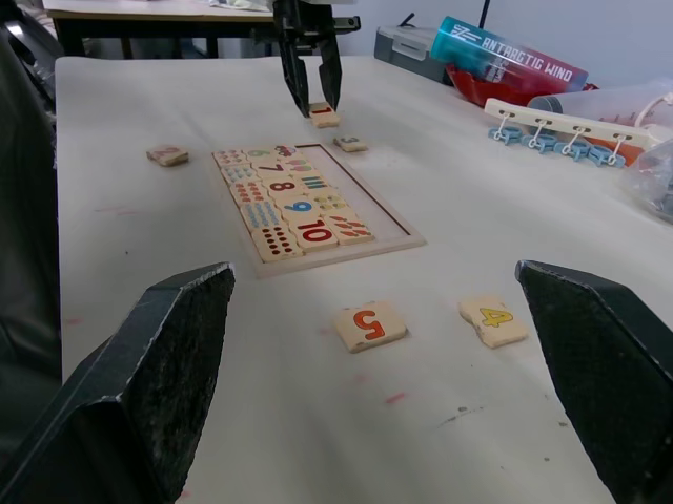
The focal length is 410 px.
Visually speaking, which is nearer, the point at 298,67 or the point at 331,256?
the point at 331,256

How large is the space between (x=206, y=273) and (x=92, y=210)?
0.277 metres

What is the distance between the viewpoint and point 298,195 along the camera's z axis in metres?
0.341

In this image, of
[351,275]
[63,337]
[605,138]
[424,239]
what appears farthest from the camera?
[605,138]

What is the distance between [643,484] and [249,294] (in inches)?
8.35

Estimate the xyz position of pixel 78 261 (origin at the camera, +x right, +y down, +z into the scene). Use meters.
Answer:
(-0.167, 0.008, 0.262)

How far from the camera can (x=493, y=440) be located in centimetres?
18.2

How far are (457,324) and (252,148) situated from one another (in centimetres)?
27.6

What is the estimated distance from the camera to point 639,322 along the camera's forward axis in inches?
2.63

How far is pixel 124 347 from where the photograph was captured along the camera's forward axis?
63mm

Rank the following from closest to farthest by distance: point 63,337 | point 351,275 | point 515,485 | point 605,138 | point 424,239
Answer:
point 515,485
point 63,337
point 351,275
point 424,239
point 605,138

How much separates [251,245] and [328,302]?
76 mm

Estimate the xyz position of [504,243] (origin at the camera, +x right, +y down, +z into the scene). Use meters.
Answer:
(0.129, -0.005, 0.315)

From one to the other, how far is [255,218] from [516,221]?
0.217 m

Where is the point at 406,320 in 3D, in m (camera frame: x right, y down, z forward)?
(0.041, 0.042, 0.241)

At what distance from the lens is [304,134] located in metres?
0.464

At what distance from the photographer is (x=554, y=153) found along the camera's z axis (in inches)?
18.71

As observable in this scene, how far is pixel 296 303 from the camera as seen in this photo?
245 mm

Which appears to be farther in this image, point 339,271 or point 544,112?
point 544,112

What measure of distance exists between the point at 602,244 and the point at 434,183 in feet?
0.488

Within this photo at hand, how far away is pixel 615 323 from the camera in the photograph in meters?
0.068

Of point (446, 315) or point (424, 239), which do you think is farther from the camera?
point (424, 239)

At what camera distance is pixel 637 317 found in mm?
68
